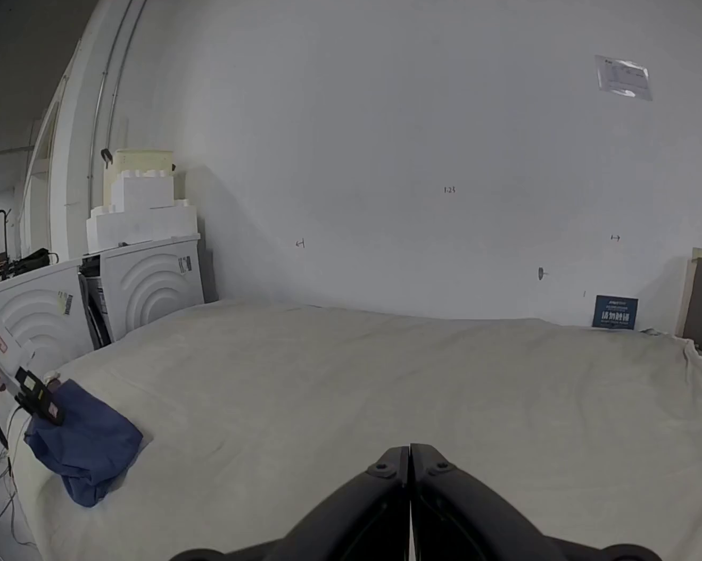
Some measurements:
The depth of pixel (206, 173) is 157.9 cm.
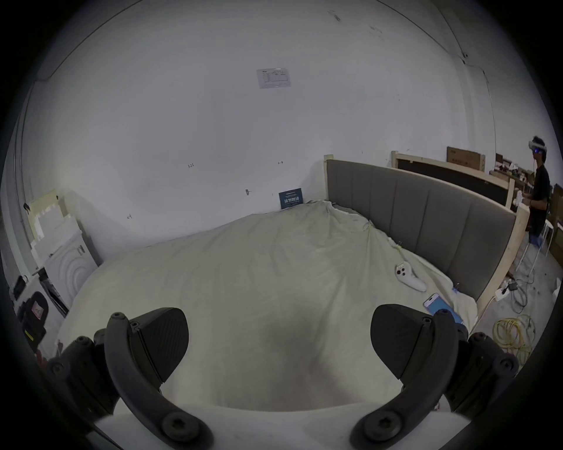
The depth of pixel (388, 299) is 40.9 cm.
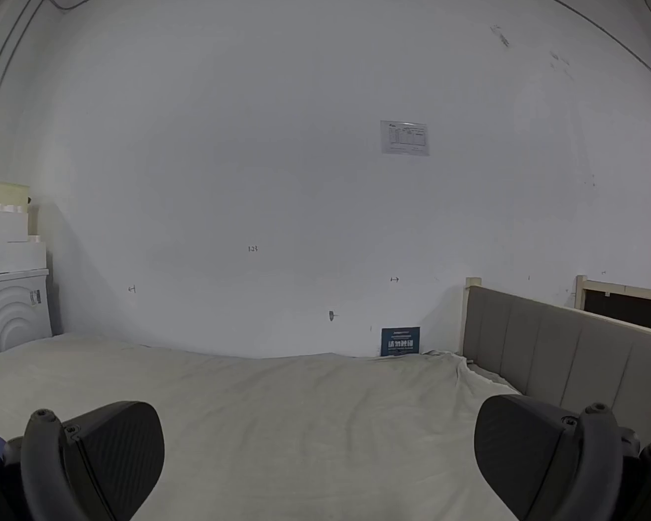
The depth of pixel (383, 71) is 115.9 cm.
